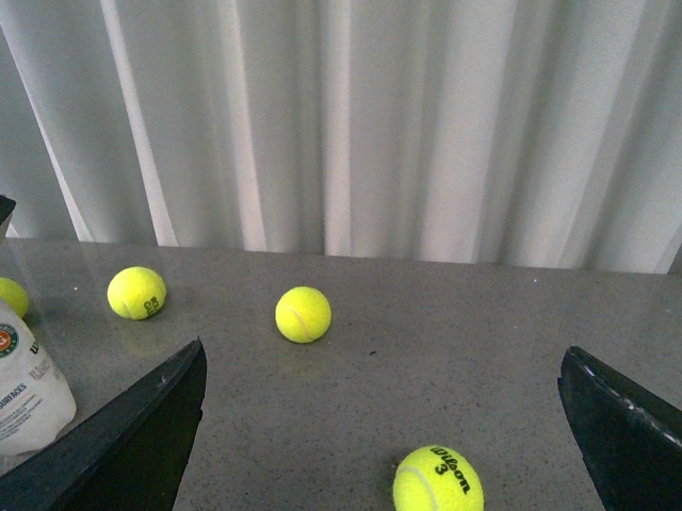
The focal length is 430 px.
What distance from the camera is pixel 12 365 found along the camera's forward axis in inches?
13.70

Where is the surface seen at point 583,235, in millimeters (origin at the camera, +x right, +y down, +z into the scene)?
(395, -41, 688)

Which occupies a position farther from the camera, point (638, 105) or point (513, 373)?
point (638, 105)

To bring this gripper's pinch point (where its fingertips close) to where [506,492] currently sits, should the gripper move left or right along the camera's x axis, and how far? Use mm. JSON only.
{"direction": "right", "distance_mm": 134}

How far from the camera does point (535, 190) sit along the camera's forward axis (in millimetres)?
662

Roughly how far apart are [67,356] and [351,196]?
1.408ft

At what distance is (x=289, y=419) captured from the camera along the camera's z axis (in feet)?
1.39

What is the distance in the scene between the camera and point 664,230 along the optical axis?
0.64 meters

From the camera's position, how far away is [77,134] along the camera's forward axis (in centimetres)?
64.1

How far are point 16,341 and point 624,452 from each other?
424 millimetres

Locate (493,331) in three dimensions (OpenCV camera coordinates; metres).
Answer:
(0.198, 0.092, 0.551)

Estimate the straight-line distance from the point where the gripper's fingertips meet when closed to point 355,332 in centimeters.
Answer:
44.9

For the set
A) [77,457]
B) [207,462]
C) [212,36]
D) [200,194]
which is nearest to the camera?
[77,457]

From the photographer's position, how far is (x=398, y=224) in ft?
2.33

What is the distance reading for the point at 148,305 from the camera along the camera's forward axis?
0.55m

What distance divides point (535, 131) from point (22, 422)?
0.70 m

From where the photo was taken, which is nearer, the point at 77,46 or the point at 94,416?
the point at 94,416

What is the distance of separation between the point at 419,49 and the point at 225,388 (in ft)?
1.63

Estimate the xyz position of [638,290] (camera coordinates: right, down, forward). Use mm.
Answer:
(452, 45, 640)

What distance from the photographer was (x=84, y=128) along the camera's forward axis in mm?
642

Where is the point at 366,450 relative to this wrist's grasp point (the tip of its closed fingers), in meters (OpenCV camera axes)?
(0.015, 0.155, 0.294)

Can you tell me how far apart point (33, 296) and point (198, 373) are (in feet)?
2.15

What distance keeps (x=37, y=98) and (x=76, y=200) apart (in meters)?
0.16

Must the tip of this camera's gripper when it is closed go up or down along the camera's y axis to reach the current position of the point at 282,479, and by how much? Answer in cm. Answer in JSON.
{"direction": "down", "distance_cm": 16.9}

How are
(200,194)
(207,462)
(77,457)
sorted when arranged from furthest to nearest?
(200,194) → (207,462) → (77,457)

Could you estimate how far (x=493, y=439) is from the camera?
1.335 feet

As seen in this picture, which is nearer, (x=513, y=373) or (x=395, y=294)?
(x=513, y=373)
